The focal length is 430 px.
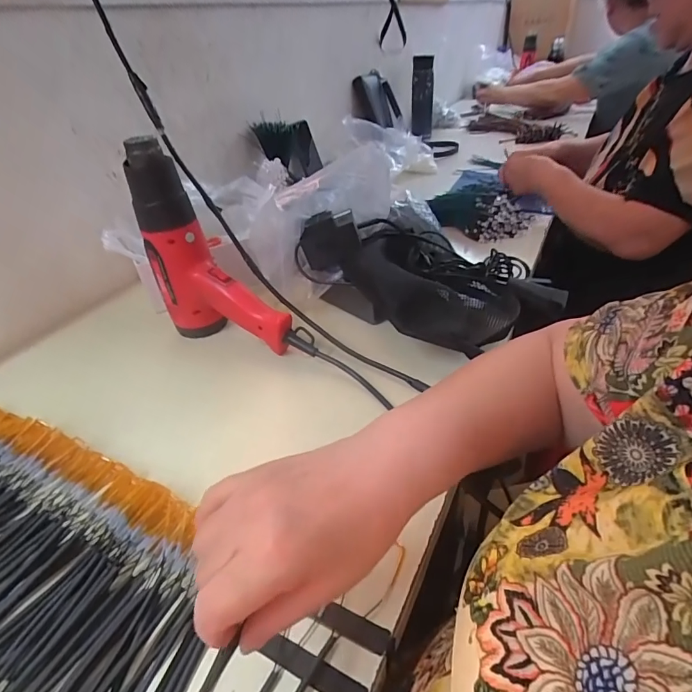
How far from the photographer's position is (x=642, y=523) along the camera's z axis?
7.21 inches

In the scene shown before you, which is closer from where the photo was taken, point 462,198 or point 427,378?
point 427,378

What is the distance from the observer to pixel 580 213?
26.05 inches

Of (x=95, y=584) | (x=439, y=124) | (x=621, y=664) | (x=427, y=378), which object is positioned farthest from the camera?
(x=439, y=124)

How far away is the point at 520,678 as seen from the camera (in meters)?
0.181

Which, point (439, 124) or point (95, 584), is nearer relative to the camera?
point (95, 584)

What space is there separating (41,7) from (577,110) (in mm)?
1398

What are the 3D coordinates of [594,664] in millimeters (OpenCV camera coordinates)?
(97, 124, 168)

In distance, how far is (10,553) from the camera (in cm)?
34.6

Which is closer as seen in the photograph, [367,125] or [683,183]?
[683,183]

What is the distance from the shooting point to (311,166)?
1.127 metres

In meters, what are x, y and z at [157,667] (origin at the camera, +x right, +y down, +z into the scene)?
(-0.118, 0.203, 0.273)

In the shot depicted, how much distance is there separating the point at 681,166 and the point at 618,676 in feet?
2.081

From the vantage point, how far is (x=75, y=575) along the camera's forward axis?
1.044ft

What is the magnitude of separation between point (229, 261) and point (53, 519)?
1.271 ft

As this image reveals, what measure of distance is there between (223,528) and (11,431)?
36.4cm

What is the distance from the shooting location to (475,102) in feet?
5.356

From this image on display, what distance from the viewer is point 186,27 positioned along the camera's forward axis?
0.692 metres

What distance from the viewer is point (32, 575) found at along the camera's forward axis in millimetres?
325

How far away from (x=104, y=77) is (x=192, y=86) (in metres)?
0.219

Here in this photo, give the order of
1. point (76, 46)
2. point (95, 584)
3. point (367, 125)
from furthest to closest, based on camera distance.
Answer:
point (367, 125), point (76, 46), point (95, 584)

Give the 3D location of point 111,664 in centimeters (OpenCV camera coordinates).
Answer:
(-15.0, 20.4, 27.7)

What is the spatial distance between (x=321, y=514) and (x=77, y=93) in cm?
67.3
